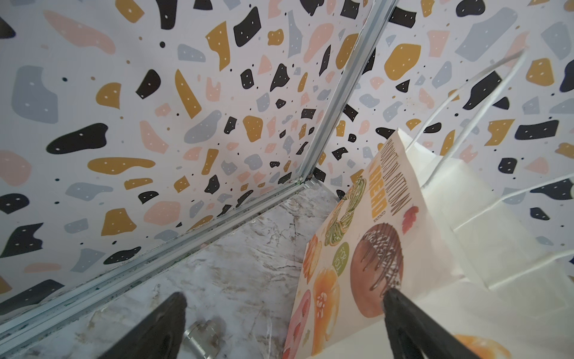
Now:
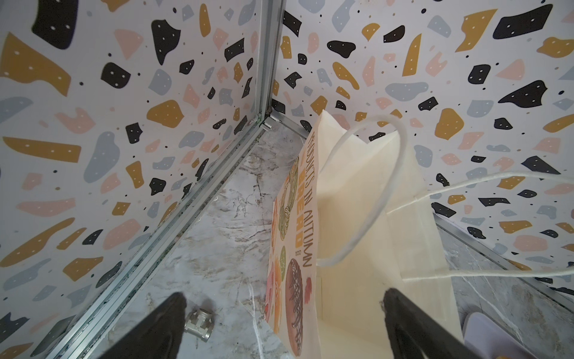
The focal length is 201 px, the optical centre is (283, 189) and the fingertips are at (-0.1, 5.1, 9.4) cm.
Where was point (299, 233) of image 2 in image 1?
[380, 202]
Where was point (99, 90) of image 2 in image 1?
[234, 81]
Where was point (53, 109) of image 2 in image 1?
[209, 73]
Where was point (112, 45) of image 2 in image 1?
[257, 61]
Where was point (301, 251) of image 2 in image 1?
[389, 210]
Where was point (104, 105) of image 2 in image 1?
[230, 92]
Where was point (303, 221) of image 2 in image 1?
[386, 189]
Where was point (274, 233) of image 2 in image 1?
[313, 260]
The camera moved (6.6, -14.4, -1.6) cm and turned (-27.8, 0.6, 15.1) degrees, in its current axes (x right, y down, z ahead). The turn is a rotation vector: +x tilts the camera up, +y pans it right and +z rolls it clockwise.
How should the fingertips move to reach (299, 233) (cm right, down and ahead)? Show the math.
Match in image 1: (380, 202)
Lens distortion: small
Without the rotation = (380, 202) rotated by (27.8, -0.6, -15.1) degrees = (376, 70)
Disparity in y = 70 − 233 = -163 px
Pixels from centre = 70 − 189 = -119 px
Depth = (focal length × move down − pixels from centre × move ahead) ÷ disparity = (201 × (-14.4) − (-119) × (-1.6)) ÷ (-163) = (-2894.4 − 190.4) ÷ (-163) = -3084.8 ÷ (-163) = 18.9 cm
Right of the camera ≈ 1.5 cm
Down from the camera ≈ 3.9 cm
Offset = (right, down, depth) − fingertips = (1.5, 3.9, 18.9) − (-0.1, 5.1, 9.4) = (1.6, -1.2, 9.5) cm
Would the fingertips close on that exact spot? no
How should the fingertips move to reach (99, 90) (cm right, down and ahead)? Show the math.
Match in image 1: (234, 81)
Lens distortion: small
Without the rotation = (234, 81) rotated by (27.8, -0.6, -15.1) degrees = (147, -76)
Disparity in y = -76 − 90 = -166 px
Pixels from centre = -76 − 189 = -265 px
Depth = (focal length × move down − pixels from centre × move ahead) ÷ disparity = (201 × (-14.4) − (-265) × (-1.6)) ÷ (-166) = (-2894.4 − 424) ÷ (-166) = -3318.4 ÷ (-166) = 20.0 cm
Right of the camera ≈ -18.4 cm
Down from the camera ≈ -9.2 cm
Offset = (right, down, depth) − fingertips = (-18.4, -9.2, 20.0) − (-0.1, 5.1, 9.4) = (-18.3, -14.3, 10.6) cm
Would the fingertips close on that exact spot? no
